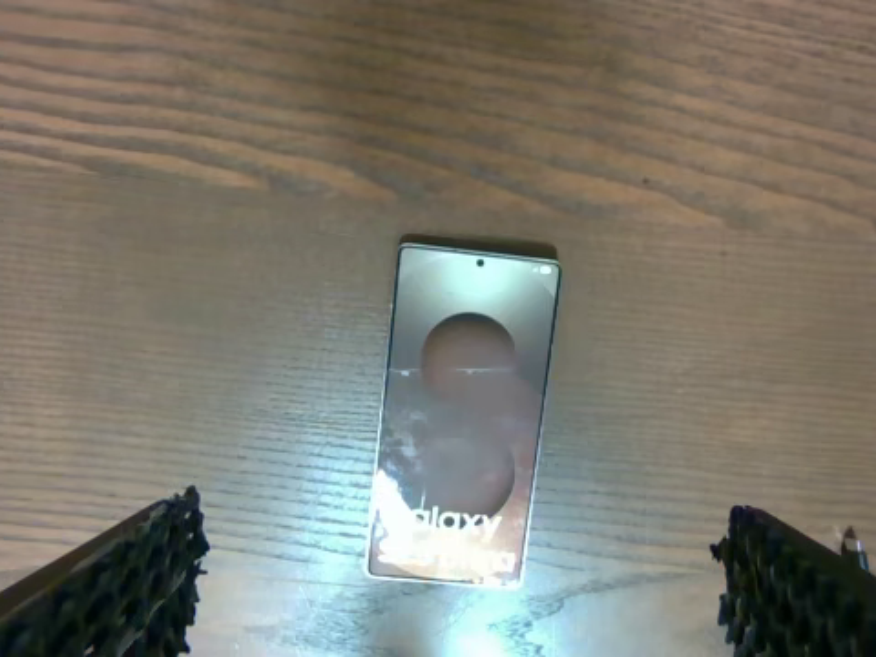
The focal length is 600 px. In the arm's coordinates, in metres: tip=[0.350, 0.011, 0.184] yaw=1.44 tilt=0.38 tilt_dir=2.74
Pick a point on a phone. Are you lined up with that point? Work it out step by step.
Phone: pixel (473, 318)
Going straight down, the gripper lands at: (430, 364)
Gap right in the picture ≈ 0.020 m
Gap up in the picture ≈ 0.022 m
Picture right, in the arm's axes = (cos(yaw), sin(yaw)) = (cos(1.44), sin(1.44)) = (0.130, 0.991)
Picture up, in the arm's axes = (-sin(yaw), cos(yaw)) = (-0.991, 0.130)
Move = gap right × picture right + gap up × picture up = 0.020 × (0.130, 0.991) + 0.022 × (-0.991, 0.130) = (-0.019, 0.023) m
Goal = tip + move = (0.350, 0.011) + (-0.019, 0.023) = (0.331, 0.034) m
Distance to move = √((-0.019)² + 0.023²) = 0.030 m
Lined up (within 0.02 m)? 0.030 ≥ 0.02, so no
